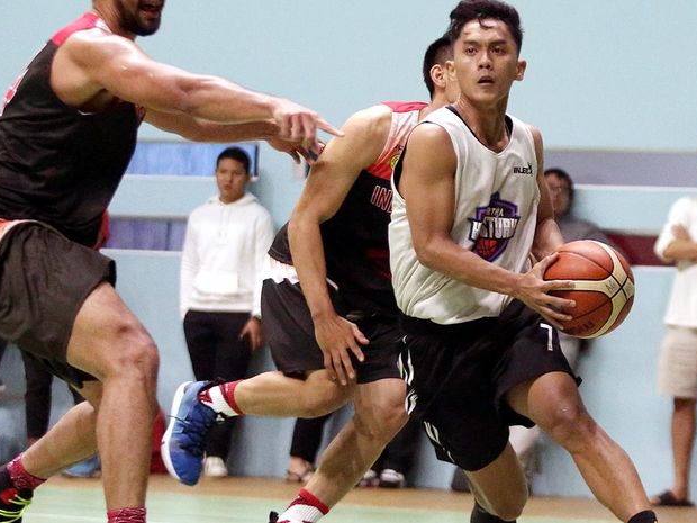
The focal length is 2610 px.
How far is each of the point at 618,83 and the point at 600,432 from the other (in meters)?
8.92

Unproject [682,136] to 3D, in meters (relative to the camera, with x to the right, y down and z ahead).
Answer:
(2.07, -0.77, 16.15)

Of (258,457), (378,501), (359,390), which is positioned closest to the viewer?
(359,390)

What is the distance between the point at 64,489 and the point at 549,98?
13.0 ft

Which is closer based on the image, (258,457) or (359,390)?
(359,390)

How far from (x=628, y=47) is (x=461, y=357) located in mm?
8449

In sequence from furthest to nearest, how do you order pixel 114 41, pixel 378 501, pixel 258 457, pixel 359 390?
pixel 258 457 > pixel 378 501 > pixel 359 390 > pixel 114 41

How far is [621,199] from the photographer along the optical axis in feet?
53.3

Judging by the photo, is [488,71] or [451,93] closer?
[488,71]

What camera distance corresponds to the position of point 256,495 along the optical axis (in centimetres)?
1544

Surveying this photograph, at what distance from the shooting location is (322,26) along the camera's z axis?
17.7 m

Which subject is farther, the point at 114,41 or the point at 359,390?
the point at 359,390

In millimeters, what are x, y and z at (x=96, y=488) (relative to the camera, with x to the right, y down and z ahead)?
(-1524, 1371, 15791)

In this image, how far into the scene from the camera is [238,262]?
55.6 feet

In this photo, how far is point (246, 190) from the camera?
17833mm

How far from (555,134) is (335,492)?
7454 millimetres

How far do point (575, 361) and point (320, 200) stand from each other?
7.02 m

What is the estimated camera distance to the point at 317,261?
29.8 ft

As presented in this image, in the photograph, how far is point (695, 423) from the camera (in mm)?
15335

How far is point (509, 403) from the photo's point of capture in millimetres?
8089

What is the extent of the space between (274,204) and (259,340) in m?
1.20

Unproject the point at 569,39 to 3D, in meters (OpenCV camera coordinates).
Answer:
(1.40, -1.40, 16.58)

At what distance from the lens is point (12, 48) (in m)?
19.0
